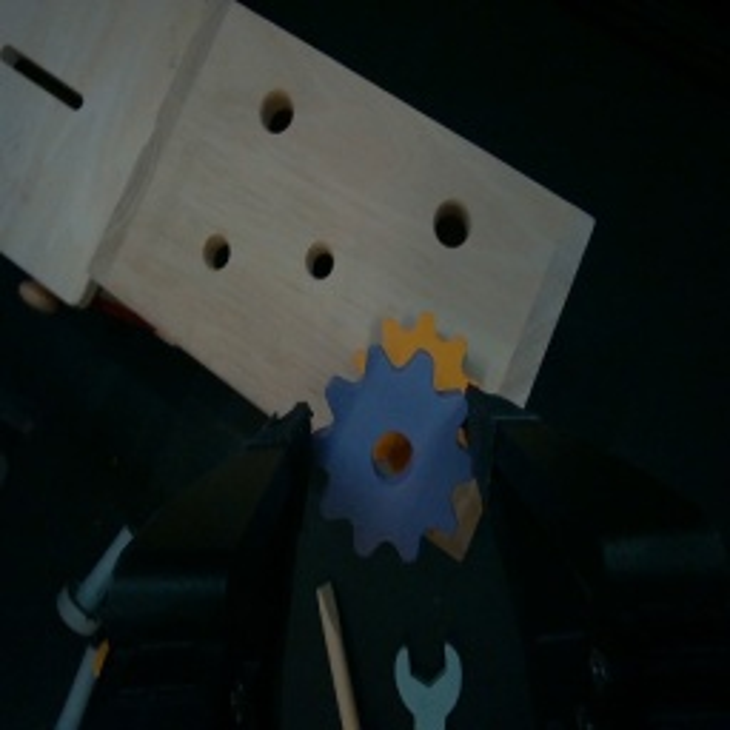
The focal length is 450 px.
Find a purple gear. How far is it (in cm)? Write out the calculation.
Position in the image: (400, 511)
Endpoints: (317, 454), (466, 454)
Apparent span = 466 - 317 = 149 px
Real span ~ 4.6 cm
Depth = focal length * real span / apparent span = 450 * 4.6 / 149 = 13.9 cm
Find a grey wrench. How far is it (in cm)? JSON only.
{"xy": [429, 702], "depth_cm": 29.2}
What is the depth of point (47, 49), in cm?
25.3
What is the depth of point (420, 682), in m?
0.29
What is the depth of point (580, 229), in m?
0.19
